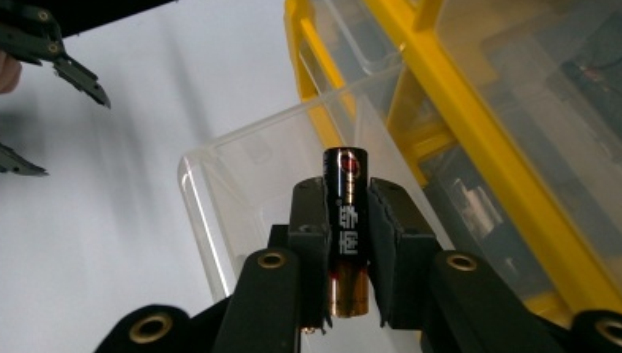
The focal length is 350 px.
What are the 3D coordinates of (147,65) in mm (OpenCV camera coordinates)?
(-189, -128, 399)

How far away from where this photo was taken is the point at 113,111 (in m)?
0.377

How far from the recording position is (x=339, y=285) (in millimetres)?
92

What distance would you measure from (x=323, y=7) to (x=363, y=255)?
18.3 centimetres

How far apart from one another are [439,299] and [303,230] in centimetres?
3.1

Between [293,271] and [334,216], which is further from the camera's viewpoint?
[334,216]

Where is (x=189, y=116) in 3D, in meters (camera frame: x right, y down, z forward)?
(-0.131, -0.064, 0.370)

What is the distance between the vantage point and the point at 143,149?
1.172 feet

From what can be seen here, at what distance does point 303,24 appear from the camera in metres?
0.252

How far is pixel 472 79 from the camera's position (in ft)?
0.362

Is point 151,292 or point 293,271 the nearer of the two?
point 293,271

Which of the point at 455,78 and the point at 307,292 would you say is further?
the point at 455,78

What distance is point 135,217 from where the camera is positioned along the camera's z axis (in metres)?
0.329

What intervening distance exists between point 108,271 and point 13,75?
18.1 cm

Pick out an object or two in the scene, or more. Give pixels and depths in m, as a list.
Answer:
- small black cylindrical battery (345, 228): 0.096 m

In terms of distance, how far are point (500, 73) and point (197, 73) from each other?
35.2 cm

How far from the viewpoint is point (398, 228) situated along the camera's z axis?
7.5cm

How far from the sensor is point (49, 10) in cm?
43.4
